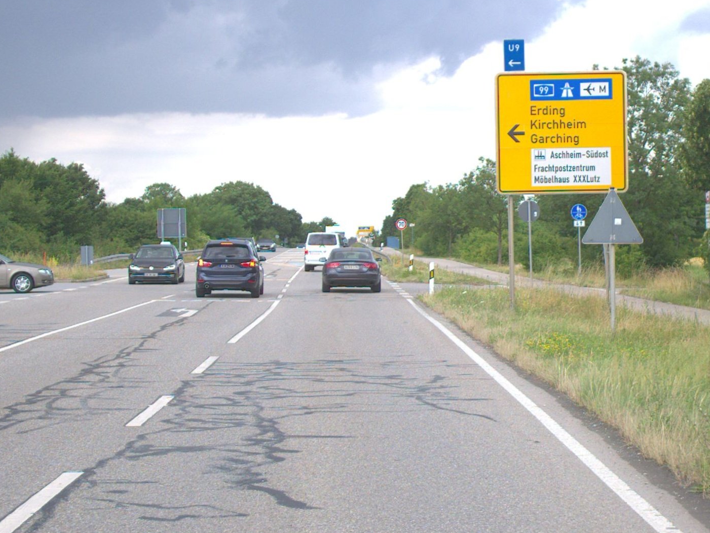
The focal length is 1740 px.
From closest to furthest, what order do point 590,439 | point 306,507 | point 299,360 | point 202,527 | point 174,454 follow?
point 202,527 → point 306,507 → point 174,454 → point 590,439 → point 299,360

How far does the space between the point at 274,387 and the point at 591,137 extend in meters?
17.5

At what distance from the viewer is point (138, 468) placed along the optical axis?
11.7 metres

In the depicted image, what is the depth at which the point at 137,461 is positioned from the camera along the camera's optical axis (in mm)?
11884

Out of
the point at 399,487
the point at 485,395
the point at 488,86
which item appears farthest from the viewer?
the point at 488,86

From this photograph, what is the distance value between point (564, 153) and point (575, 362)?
16.4 metres

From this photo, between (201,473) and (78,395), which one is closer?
(201,473)

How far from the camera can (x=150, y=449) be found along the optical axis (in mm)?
12751

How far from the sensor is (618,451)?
41.2ft

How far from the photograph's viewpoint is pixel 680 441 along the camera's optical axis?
1186 centimetres

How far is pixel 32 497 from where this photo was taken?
1029 centimetres

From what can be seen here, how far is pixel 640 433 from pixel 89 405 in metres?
5.53

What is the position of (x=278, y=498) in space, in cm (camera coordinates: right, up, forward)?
(-45, -135, 1019)

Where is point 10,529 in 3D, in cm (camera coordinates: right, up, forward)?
(-182, -137, 919)

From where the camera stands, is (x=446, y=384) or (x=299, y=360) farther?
(x=299, y=360)

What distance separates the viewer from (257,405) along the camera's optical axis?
16.1 meters

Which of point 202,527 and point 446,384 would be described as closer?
point 202,527

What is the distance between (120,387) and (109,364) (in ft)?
11.1

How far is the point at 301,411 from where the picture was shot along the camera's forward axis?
1559cm

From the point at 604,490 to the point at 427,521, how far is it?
5.33 feet

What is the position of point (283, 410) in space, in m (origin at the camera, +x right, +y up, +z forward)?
(-0.65, -1.29, 15.76)

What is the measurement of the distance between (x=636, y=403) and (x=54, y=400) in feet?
18.9

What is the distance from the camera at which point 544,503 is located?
10087 millimetres
